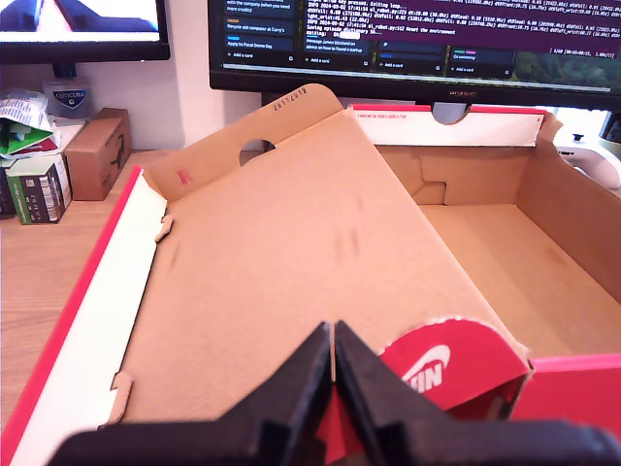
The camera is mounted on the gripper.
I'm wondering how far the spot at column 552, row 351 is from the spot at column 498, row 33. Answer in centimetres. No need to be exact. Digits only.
34
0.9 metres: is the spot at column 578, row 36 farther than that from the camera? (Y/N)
N
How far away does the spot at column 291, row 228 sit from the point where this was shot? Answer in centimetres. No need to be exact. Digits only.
30
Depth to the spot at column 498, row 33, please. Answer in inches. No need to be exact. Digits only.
18
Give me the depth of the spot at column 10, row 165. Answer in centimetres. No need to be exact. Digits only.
39
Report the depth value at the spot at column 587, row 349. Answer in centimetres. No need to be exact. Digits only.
32
